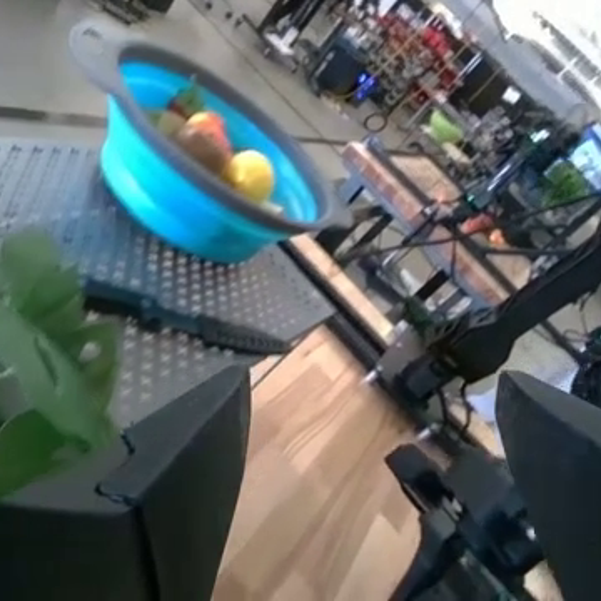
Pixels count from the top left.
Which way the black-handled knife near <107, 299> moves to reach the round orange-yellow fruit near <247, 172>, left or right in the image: right.
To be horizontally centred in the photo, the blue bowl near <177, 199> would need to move right.
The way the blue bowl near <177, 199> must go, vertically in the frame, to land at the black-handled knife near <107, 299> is down.
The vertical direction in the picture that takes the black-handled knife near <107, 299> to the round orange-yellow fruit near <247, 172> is up.
